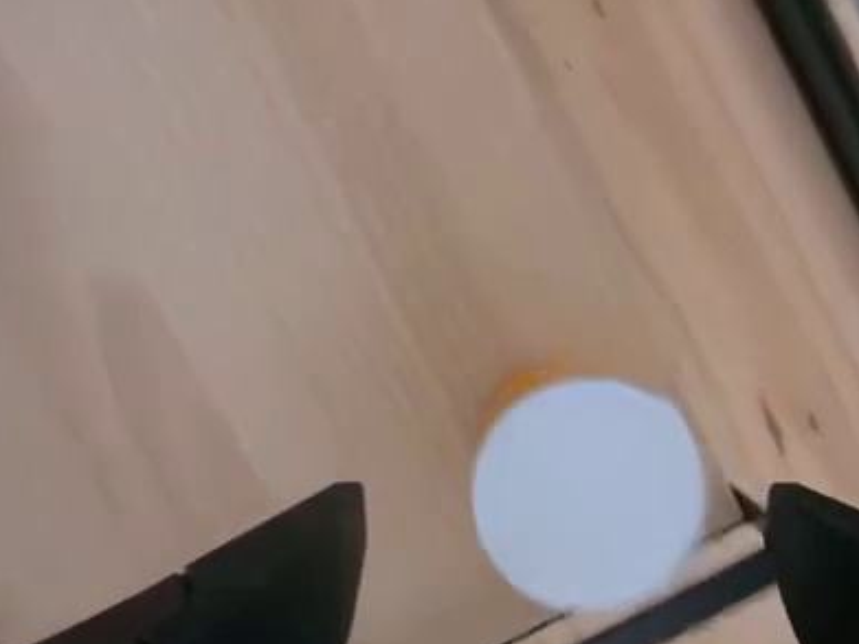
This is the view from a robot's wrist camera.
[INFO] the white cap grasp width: 4.5cm
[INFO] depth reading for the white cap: 13.9cm
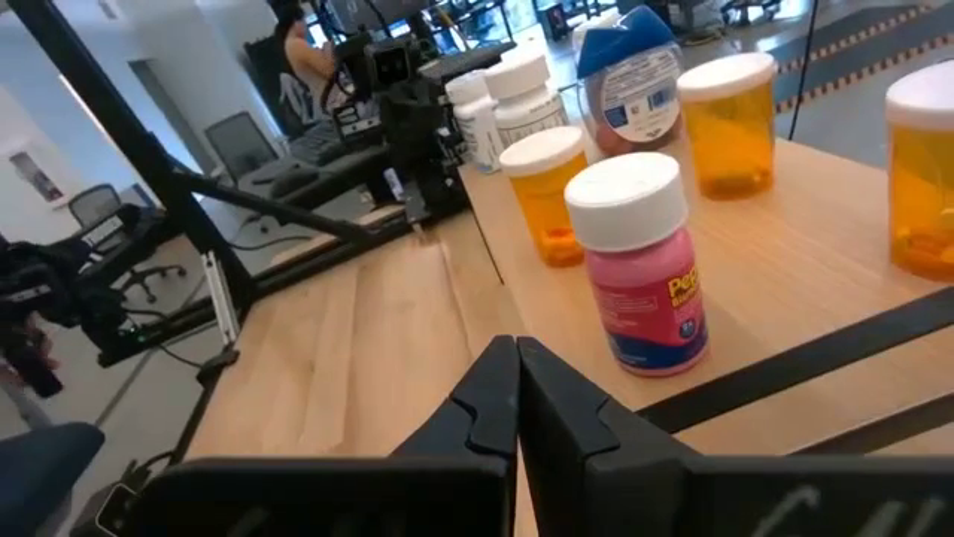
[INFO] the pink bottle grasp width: 3.5cm
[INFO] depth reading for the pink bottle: 15.6cm
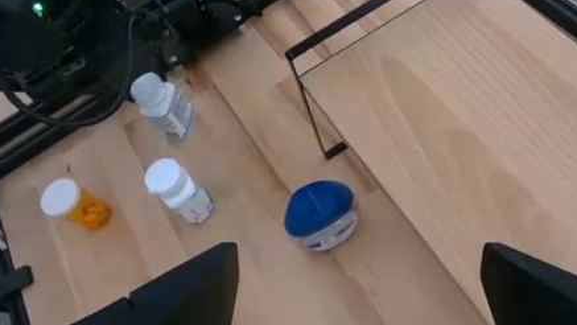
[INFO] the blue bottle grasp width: 7.4cm
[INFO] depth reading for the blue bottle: 38.6cm
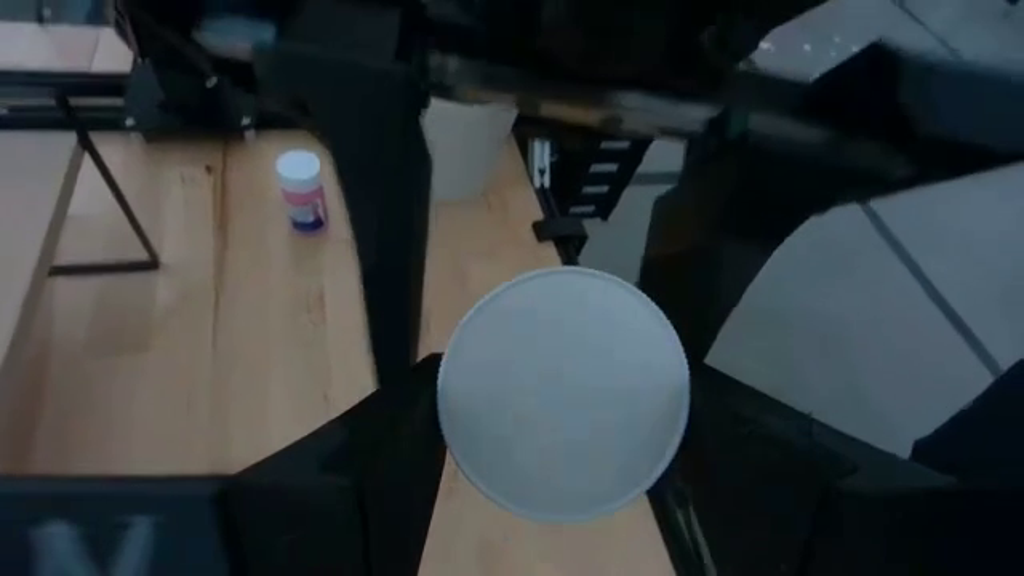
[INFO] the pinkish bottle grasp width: 3.5cm
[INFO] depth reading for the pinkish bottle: 47.0cm
